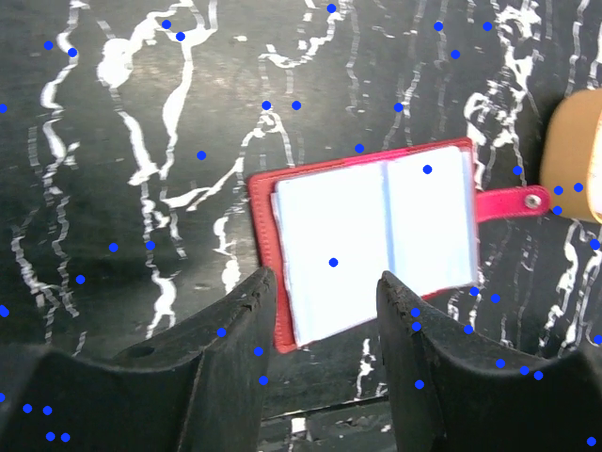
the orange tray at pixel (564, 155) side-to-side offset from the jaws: Right by 6.8 inches.
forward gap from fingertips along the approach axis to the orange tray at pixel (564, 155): 5.8 inches.
